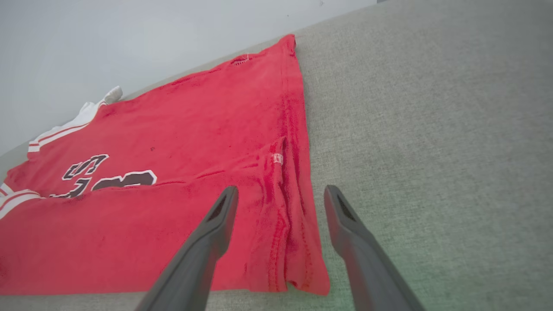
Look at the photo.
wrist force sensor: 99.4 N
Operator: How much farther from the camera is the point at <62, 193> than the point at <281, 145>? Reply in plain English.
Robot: I'd say 7.1 cm.
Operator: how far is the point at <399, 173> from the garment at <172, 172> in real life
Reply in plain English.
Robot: My estimate is 17.6 cm.
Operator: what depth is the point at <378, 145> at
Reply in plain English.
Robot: It's 14.8 cm away.
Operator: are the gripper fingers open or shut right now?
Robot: open, with a gap between them
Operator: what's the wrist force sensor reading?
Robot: The wrist force sensor reads 99.4 N.
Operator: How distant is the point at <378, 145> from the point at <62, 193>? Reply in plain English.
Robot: My estimate is 32.9 cm.
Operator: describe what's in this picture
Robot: A red garment with white stripes and dark lettering lies partly folded on a grey surface, with two dark gripper fingers in front of it.
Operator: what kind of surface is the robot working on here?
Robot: A plain, flat grey surface that looks like fabric.
